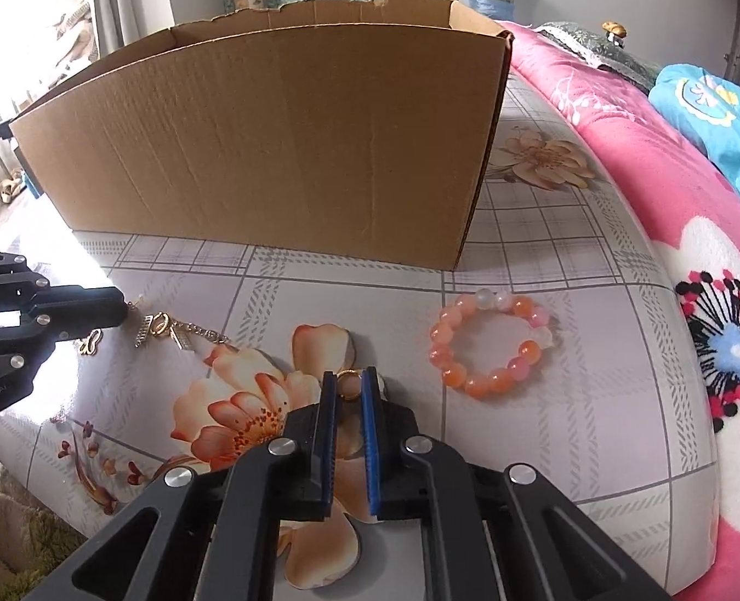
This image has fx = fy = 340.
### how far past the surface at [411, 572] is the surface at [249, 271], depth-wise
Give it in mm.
Close to 78 mm.

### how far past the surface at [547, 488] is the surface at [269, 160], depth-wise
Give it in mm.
Close to 63 mm.

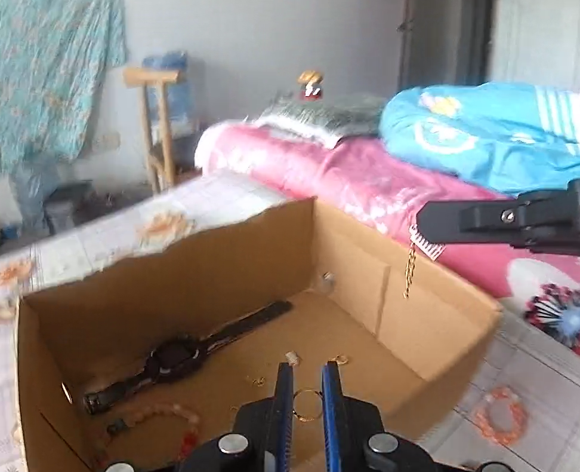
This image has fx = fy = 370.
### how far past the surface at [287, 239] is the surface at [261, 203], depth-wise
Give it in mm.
Close to 229 mm.

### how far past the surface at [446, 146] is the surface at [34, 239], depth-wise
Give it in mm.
Close to 851 mm.

